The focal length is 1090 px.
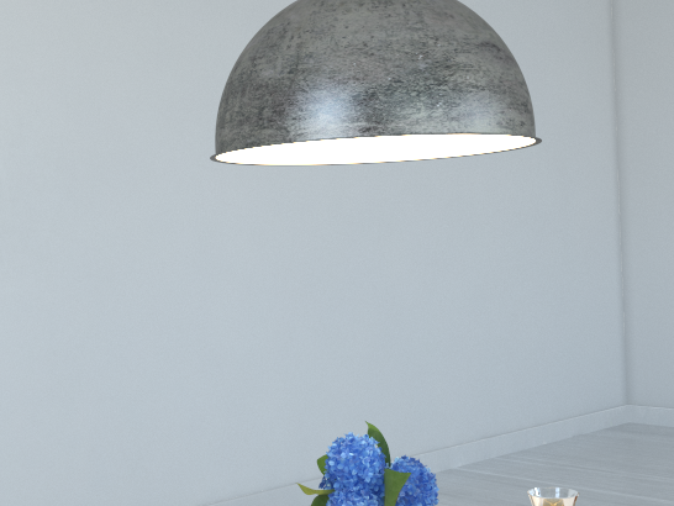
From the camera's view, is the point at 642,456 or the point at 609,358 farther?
the point at 609,358

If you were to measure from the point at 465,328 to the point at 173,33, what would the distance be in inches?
109

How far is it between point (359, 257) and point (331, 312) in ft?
1.29

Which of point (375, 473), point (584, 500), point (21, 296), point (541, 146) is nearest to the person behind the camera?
point (375, 473)

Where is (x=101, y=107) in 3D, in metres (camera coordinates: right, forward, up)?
(-1.11, 5.07, 0.68)

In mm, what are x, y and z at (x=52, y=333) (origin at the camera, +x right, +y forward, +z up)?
(-1284, 4851, -366)

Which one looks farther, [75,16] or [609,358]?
[609,358]

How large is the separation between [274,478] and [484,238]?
7.45ft

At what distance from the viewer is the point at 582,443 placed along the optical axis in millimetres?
7559

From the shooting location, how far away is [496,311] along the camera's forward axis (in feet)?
23.8

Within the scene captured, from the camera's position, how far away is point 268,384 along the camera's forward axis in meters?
5.80

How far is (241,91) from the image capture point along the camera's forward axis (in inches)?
73.6

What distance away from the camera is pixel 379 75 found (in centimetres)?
175

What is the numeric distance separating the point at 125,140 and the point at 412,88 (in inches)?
142

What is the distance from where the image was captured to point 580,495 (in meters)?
6.07

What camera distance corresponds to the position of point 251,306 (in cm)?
572

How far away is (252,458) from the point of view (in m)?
5.70

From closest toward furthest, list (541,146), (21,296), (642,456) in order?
1. (21,296)
2. (642,456)
3. (541,146)

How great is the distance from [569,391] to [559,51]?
2382 mm

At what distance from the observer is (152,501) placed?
523 centimetres

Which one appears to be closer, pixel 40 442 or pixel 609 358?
pixel 40 442

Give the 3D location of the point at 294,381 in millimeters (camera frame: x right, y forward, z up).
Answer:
(-233, 5934, -699)

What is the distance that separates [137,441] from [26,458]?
606mm
